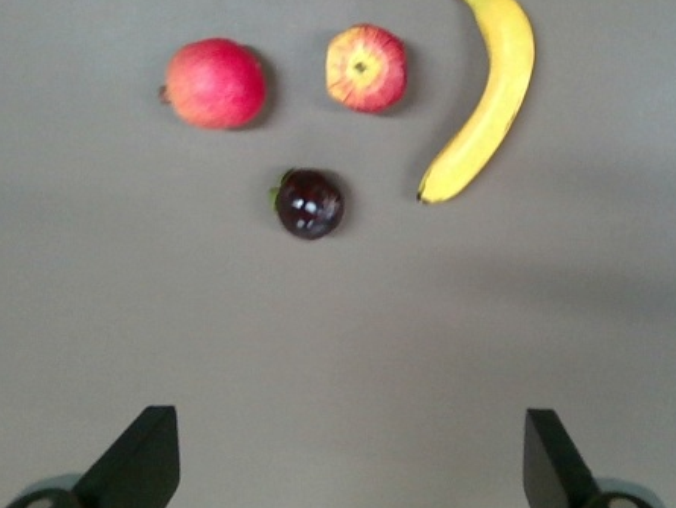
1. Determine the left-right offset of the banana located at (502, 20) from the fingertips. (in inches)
4.0 inches right
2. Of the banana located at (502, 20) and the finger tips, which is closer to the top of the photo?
the banana located at (502, 20)
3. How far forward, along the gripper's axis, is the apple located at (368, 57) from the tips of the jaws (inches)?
approx. 12.0 inches
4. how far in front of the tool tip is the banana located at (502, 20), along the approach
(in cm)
approx. 32.2 centimeters
